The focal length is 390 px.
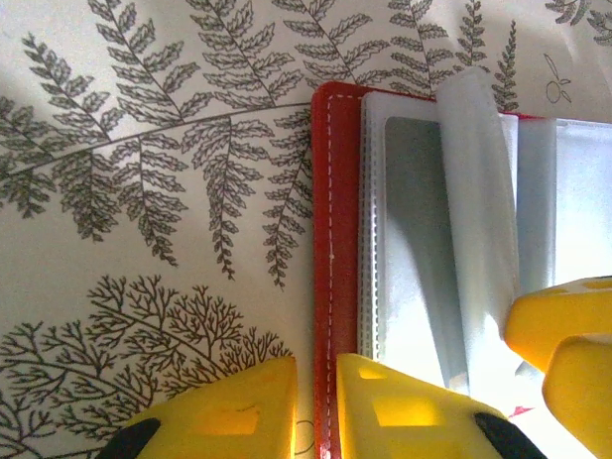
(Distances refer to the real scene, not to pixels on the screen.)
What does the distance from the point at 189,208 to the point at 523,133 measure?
4.16 inches

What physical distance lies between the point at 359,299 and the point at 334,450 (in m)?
0.039

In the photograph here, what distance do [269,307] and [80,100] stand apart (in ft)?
0.189

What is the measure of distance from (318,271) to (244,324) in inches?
0.84

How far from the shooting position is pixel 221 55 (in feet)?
0.276

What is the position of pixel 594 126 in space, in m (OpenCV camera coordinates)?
(0.100, -0.036, 0.132)

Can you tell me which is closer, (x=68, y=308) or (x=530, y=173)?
(x=68, y=308)

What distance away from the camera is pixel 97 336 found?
7.5cm

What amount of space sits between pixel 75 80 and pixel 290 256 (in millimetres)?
56

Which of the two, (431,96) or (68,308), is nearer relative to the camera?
(68,308)

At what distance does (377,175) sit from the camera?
93mm

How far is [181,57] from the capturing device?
80 mm

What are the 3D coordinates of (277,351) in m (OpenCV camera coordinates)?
(-0.007, 0.029, 0.093)

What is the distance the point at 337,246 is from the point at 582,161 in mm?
98

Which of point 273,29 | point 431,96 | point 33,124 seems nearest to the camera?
point 33,124

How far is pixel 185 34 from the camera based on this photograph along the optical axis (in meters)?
0.081

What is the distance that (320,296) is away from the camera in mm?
94

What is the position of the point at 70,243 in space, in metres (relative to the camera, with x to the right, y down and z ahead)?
(-0.044, 0.003, 0.073)

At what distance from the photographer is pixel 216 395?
0.072 metres

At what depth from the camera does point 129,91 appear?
0.250 feet

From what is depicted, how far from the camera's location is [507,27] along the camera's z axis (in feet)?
0.415

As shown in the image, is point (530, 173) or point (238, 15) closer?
point (238, 15)

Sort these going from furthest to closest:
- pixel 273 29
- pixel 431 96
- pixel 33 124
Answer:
pixel 431 96, pixel 273 29, pixel 33 124
